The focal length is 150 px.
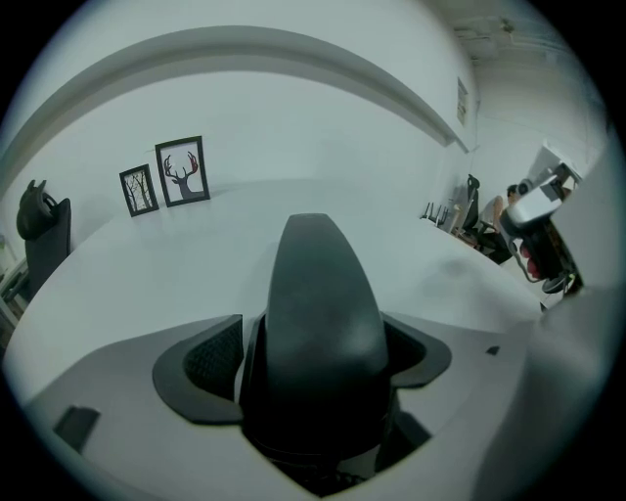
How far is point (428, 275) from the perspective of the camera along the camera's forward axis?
0.168 meters

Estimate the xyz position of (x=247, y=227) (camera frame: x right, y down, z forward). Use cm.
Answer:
(-11.8, -3.9, 25.3)

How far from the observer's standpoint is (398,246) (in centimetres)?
22.6

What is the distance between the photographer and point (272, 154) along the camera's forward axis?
2.162ft

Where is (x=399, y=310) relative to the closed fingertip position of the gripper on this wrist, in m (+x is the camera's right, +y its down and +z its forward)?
(0.081, 0.011, 0.023)

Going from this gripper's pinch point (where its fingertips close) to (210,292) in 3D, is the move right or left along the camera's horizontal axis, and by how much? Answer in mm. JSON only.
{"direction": "left", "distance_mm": 112}

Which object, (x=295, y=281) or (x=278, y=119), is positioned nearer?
(x=295, y=281)

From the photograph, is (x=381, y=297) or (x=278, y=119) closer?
(x=381, y=297)

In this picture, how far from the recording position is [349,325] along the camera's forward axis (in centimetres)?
7.3

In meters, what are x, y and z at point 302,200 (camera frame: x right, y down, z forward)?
(-0.030, -0.143, 0.418)

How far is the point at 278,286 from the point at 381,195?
1305mm

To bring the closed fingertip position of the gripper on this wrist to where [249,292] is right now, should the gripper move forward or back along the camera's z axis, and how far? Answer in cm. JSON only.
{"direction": "forward", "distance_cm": 2.6}

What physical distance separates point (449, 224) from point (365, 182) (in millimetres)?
1273

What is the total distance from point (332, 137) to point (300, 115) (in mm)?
219

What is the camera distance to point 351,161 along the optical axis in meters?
0.869

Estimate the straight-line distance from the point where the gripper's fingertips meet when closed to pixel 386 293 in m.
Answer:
0.078

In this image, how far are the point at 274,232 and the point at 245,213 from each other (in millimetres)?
123

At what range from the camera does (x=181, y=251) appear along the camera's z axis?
178mm

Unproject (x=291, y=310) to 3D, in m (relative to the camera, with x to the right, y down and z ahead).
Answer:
(-0.012, 0.035, 0.079)

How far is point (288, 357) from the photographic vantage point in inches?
2.50

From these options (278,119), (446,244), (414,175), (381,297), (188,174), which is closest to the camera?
(381,297)

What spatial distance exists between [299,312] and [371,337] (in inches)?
1.65

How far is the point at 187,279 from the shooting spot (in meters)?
0.138

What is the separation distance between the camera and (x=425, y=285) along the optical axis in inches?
6.01

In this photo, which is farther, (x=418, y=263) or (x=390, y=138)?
(x=390, y=138)

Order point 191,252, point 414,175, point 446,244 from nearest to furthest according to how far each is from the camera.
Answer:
point 191,252 → point 446,244 → point 414,175

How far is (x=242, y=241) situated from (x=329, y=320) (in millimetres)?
189
